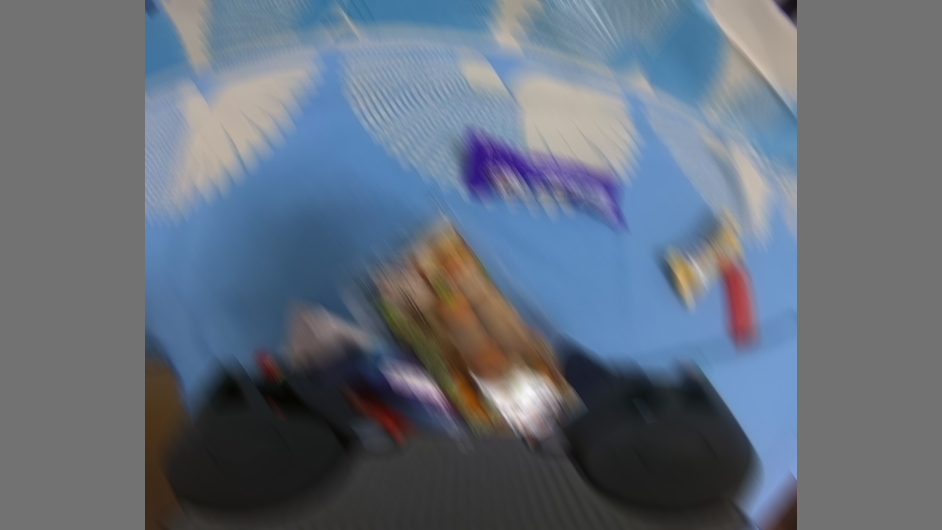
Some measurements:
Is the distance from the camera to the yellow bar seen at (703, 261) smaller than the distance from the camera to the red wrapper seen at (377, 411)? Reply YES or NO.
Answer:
NO
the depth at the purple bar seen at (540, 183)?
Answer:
17.7 cm
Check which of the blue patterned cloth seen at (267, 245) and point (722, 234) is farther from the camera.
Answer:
point (722, 234)
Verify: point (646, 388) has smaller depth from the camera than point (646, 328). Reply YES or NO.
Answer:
YES
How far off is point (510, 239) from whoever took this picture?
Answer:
18.0 cm
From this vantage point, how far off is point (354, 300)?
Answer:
15.7 cm
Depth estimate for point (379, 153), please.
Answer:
18.3 cm
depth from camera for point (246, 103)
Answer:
17.9 cm
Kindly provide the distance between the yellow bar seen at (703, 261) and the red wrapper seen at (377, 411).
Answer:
25.4 cm
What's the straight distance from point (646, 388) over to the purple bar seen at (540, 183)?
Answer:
13.5 cm
